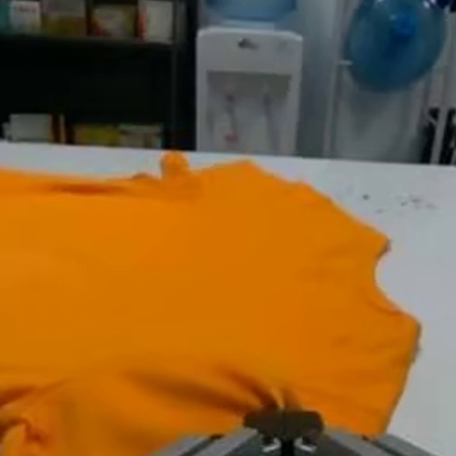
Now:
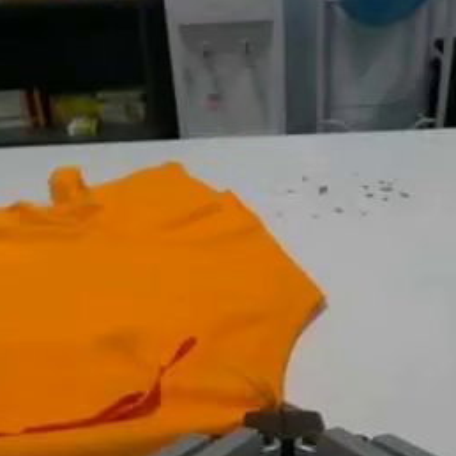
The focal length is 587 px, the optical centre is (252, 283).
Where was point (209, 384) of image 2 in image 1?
[314, 299]
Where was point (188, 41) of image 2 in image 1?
[214, 86]
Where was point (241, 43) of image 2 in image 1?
[261, 92]
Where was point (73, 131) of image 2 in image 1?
hidden
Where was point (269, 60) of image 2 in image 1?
[285, 110]
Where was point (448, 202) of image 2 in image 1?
out of view
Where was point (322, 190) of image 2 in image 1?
[366, 198]
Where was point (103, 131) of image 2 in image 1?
hidden
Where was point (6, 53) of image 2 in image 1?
[37, 81]
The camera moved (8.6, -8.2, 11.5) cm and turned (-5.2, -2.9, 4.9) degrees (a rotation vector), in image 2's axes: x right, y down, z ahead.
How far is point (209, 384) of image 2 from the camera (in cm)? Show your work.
In image 1: (314, 299)
Lens distortion: small
Without the rotation = (314, 299) rotated by (5.2, 2.9, -4.9) degrees = (343, 239)
Disparity in y = 239 - 384 = -145 px
Pixels from centre = 239 - 283 = -44 px
Depth = (focal length * move down - pixels from centre * move ahead) / disparity = (587 * (-8.2) - (-44) * 11.5) / (-145) = (-4813.4 - (-506)) / (-145) = -4307.4 / (-145) = 29.7 cm
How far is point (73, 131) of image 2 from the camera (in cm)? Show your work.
In image 1: hidden, so can't triangulate
Depth by eye ~ 172.7 cm
